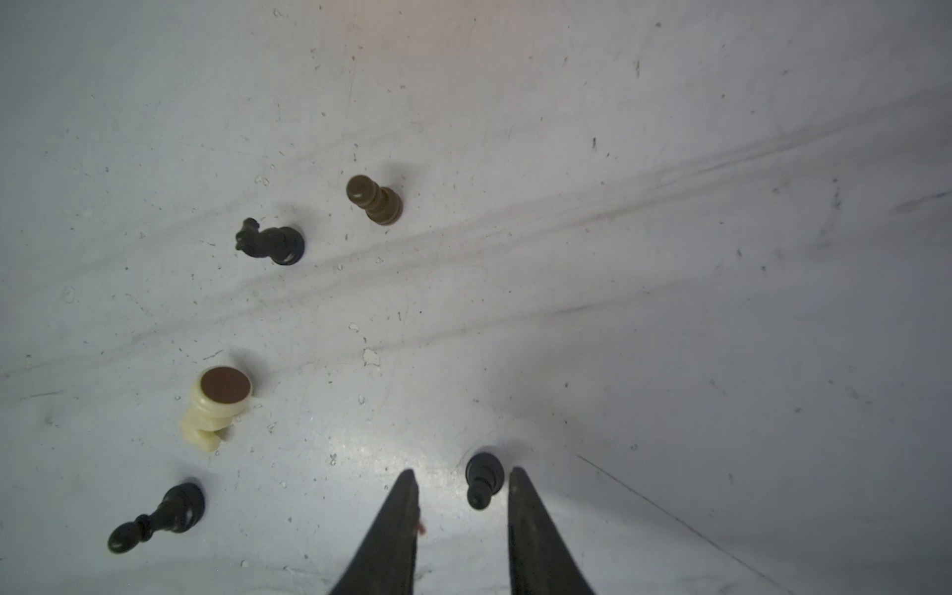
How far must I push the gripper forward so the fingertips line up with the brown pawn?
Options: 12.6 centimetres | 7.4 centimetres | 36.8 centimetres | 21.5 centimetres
7.4 centimetres
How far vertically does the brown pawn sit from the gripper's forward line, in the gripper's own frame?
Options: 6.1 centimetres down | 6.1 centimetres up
6.1 centimetres up
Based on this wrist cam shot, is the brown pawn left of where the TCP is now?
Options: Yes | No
Yes
